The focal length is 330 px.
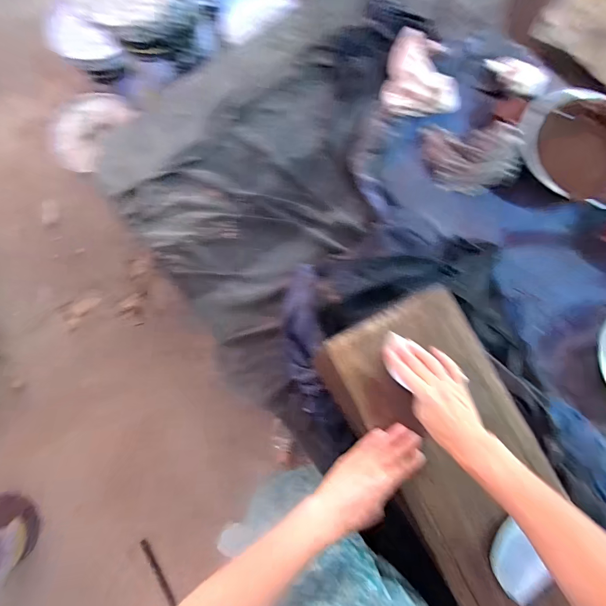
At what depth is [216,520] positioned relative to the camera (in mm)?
1242

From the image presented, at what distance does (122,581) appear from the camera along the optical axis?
108.3cm

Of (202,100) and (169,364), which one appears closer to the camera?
(202,100)

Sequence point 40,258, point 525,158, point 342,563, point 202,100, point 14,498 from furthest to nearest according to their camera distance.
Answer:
point 40,258 → point 14,498 → point 202,100 → point 525,158 → point 342,563

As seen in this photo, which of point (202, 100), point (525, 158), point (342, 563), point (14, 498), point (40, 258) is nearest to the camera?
point (342, 563)

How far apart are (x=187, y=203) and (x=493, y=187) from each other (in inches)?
26.64

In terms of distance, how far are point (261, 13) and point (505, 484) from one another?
1.692 m

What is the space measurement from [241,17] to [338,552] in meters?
1.704

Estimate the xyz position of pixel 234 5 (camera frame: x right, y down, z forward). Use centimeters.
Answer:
(-27.1, -117.9, 130.0)

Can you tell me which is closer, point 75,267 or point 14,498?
point 14,498

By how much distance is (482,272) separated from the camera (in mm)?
682

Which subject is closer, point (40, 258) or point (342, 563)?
point (342, 563)

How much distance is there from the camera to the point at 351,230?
0.670 m

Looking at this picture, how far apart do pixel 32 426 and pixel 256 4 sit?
186.5 cm

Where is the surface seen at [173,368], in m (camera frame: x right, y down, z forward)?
(-0.535, 0.270, 1.358)

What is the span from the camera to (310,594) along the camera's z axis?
394mm

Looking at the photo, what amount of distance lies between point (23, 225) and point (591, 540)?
6.148 ft

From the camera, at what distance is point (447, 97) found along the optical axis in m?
0.736

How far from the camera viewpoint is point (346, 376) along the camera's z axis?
51.7 cm

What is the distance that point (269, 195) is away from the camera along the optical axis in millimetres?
722

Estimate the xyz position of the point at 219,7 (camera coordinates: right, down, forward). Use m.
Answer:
(-0.327, -1.151, 1.277)

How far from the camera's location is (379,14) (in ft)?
2.620

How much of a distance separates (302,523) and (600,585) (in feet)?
0.902
